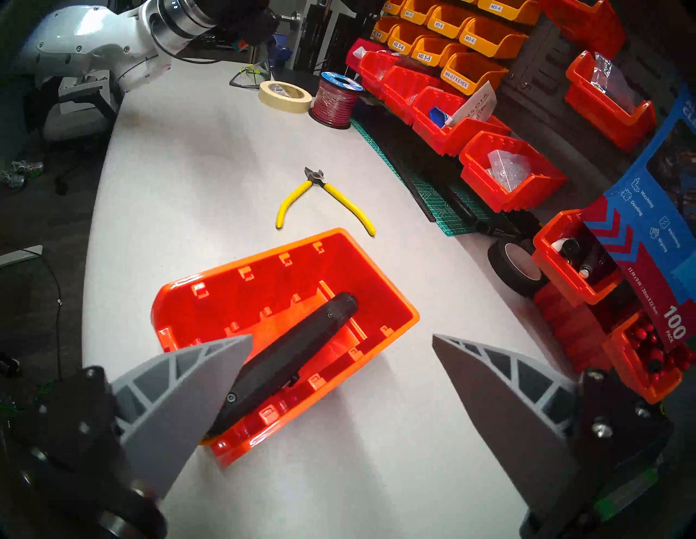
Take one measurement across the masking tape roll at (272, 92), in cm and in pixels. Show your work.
True size ≈ 11.0 cm
Opposite edges: (259, 89), (310, 104)
Size in the image = √((310 - 259)² + (104 - 89)²) = 53 px
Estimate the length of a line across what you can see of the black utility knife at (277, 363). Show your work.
True size ≈ 2.6 cm
Opposite edges: (265, 348), (291, 380)
Size in the image = √((291 - 265)² + (380 - 348)²) = 41 px
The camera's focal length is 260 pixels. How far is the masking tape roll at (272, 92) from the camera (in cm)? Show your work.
Distance from the camera = focal length · true size / size in the image = 260 · 11.0 / 53 = 54.0 cm
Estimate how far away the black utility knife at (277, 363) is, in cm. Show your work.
Distance from the camera = focal length · true size / size in the image = 260 · 2.6 / 41 = 16.5 cm
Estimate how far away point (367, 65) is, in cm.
51.8
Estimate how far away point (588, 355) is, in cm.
31.2
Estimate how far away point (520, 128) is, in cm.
44.0
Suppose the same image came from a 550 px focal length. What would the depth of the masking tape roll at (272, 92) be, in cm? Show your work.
Distance from the camera = focal length · true size / size in the image = 550 · 11.0 / 53 = 114.2 cm
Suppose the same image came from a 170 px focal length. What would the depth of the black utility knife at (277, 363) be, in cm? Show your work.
Distance from the camera = focal length · true size / size in the image = 170 · 2.6 / 41 = 10.8 cm
